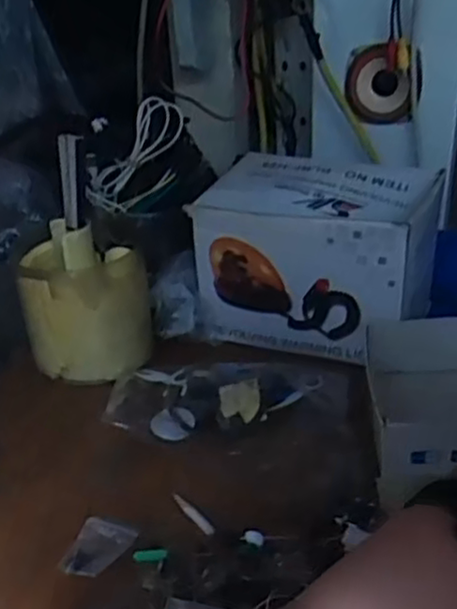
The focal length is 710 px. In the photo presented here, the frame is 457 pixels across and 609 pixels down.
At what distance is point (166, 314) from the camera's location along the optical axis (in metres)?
0.71

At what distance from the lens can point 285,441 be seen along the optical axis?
0.55 meters

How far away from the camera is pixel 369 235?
60.6 centimetres

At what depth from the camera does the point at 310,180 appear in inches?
27.48

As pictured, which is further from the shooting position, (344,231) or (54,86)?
(54,86)

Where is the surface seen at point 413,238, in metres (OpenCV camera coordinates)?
(0.152, -0.052, 0.606)

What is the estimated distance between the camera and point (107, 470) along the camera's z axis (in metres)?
0.55

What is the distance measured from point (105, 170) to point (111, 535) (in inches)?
15.03

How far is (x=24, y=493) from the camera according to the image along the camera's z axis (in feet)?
1.74

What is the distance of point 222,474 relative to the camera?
0.54 meters

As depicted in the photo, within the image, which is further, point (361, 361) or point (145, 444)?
point (361, 361)

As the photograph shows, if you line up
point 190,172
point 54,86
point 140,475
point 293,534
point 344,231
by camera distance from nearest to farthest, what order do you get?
point 293,534 → point 140,475 → point 344,231 → point 190,172 → point 54,86

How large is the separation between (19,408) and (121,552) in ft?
0.69

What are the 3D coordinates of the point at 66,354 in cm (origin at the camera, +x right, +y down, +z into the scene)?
(-15.3, 4.8, 66.0)

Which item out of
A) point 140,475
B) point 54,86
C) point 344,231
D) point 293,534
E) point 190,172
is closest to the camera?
point 293,534

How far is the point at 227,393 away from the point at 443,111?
13.73 inches

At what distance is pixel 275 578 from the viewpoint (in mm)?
443

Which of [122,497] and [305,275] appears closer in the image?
[122,497]

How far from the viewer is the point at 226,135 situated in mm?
824

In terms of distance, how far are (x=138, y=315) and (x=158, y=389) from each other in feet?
0.26

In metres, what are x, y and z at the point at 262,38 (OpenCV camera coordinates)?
(0.035, -0.284, 0.811)

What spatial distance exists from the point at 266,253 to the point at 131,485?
0.802 feet

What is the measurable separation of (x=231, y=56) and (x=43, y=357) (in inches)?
15.53
